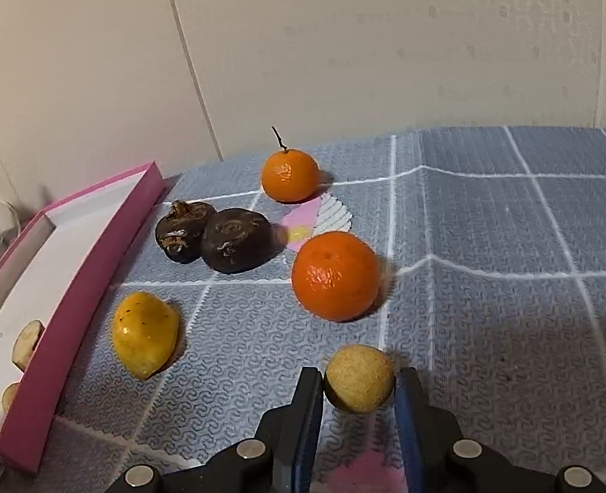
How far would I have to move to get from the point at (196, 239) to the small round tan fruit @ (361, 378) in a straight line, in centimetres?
About 15.9 centimetres, straight-line.

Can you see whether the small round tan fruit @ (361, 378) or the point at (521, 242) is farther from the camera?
The point at (521, 242), it's more distant.

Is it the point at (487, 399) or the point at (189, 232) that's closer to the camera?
The nearer one is the point at (487, 399).

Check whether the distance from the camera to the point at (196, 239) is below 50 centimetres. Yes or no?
yes

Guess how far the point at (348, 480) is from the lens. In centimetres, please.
Roughly 10.9 centimetres.

